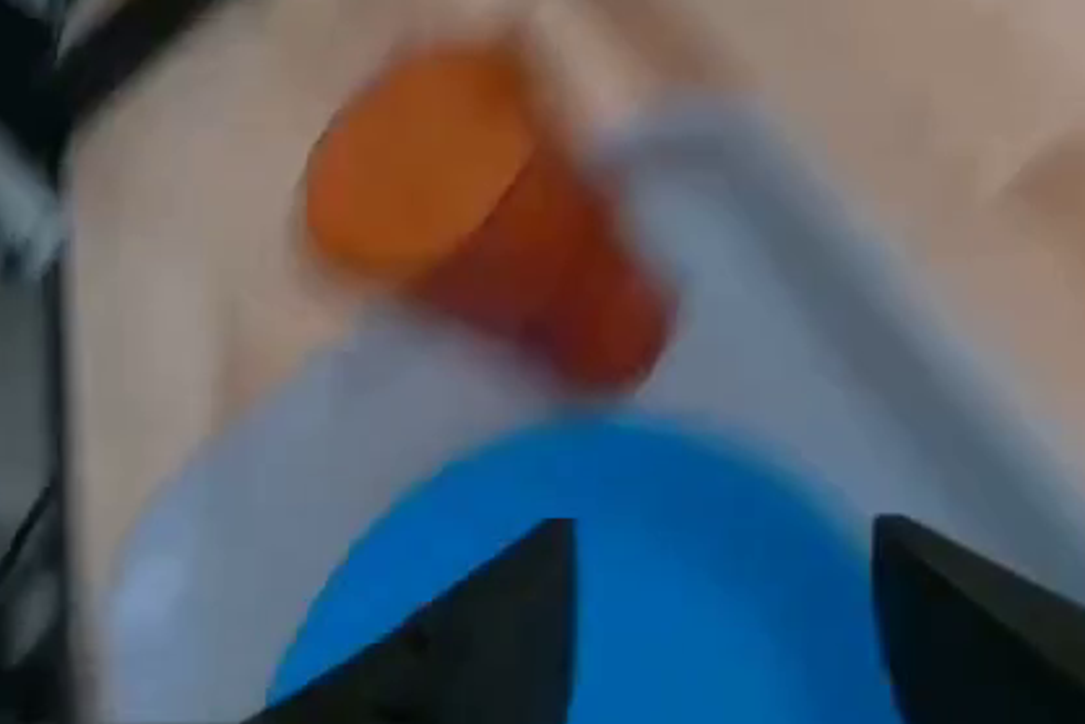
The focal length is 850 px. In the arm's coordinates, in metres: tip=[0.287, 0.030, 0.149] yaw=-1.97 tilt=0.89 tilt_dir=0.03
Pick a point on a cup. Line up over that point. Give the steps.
Cup: at (500, 209)
Spot straight below the gripper: (946, 684)
Error right in the image ≈ -0.077 m
Error up in the image ≈ 0.109 m
Image right, in the arm's axes = (cos(yaw), sin(yaw)) = (cos(-1.97), sin(-1.97)) = (-0.389, -0.921)
Image up, in the arm's axes = (-sin(yaw), cos(yaw)) = (0.921, -0.389)
Move = error right × image right + error up × image up = -0.077 × (-0.389, -0.921) + 0.109 × (0.921, -0.389) = (0.130, 0.029) m
Target = tip + move = (0.287, 0.030) + (0.130, 0.029) = (0.417, 0.059) m
Distance to move = √(0.130² + 0.029²) = 0.133 m
Lined up before moving (within 0.02 m)? 0.133 ≥ 0.02, so no
